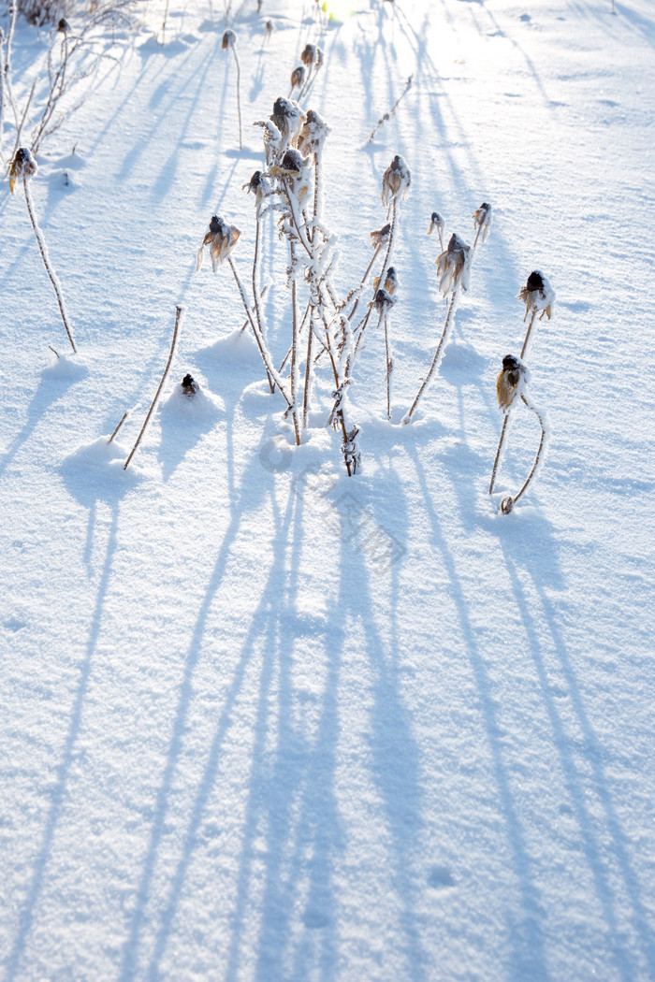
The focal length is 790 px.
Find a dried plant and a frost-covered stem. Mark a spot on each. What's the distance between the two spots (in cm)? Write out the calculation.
Dried plant: at (24, 174), depth ≈ 78.4 cm
Frost-covered stem: at (294, 349), depth ≈ 76.2 cm
Difference in the image plane ≈ 32.1 cm
Depth difference = 78.4 - 76.2 = 2.2 cm
Total distance = sqrt(difference in the image plane^2 + depth difference^2) = sqrt(32.1^2 + 2.2^2) = 32.2 cm
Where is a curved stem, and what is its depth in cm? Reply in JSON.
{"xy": [46, 260], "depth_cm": 81.1}
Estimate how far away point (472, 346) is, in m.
0.986
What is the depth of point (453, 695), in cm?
59.6
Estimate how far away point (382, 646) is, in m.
0.624
